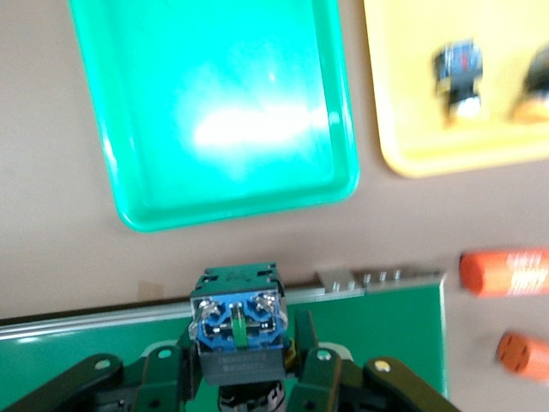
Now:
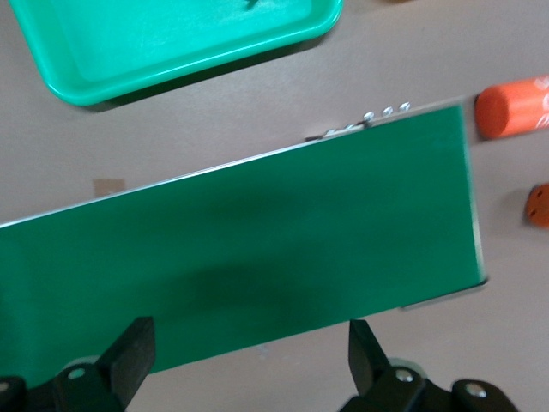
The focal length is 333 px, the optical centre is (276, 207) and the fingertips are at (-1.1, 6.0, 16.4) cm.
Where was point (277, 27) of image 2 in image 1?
[305, 189]
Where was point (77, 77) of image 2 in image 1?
[141, 206]
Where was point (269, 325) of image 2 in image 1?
out of view
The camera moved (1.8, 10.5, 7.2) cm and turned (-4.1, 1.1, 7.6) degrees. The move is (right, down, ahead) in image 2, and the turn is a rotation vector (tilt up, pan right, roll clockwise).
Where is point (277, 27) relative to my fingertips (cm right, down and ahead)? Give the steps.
In image 1: (305, 189)
Lens distortion: small
Without the rotation = (305, 189) rotated by (4.1, -1.1, -7.6) degrees = (295, 162)
Parallax in y = 162 - 27 = 135 px
Pixels from centre = 162 - 207 = -45 px
Depth = (focal length * move down - pixels from centre * move ahead) / parallax = (333 * 10.5 - (-45) * 7.2) / 135 = (3496.5 - (-324)) / 135 = 3820.5 / 135 = 28.3 cm
Right of the camera = (x - centre x) * depth / focal length = (277 - 276) * 28.3 / 333 = 0.1 cm
Down from the camera = (y - centre y) * depth / focal length = (27 - 207) * 28.3 / 333 = -15.3 cm
From the fingertips = (right, down, depth) - fingertips = (0.1, -15.3, 28.3) - (-1.1, 6.0, 16.4) = (1.2, -21.3, 11.9) cm
Between the fingers? no
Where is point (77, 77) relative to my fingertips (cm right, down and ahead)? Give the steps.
In image 1: (141, 206)
Lens distortion: small
Without the rotation = (141, 206) rotated by (4.1, -1.1, -7.6) degrees = (133, 201)
Parallax in y = 201 - 77 = 124 px
Pixels from centre = 201 - 207 = -6 px
Depth = (focal length * move down - pixels from centre * move ahead) / parallax = (333 * 10.5 - (-6) * 7.2) / 124 = (3496.5 - (-43.2)) / 124 = 3539.7 / 124 = 28.5 cm
Right of the camera: about -17.2 cm
Down from the camera: about -11.3 cm
From the fingertips = (right, down, depth) - fingertips = (-17.2, -11.3, 28.5) - (-1.1, 6.0, 16.4) = (-16.1, -17.3, 12.1) cm
Between the fingers? no
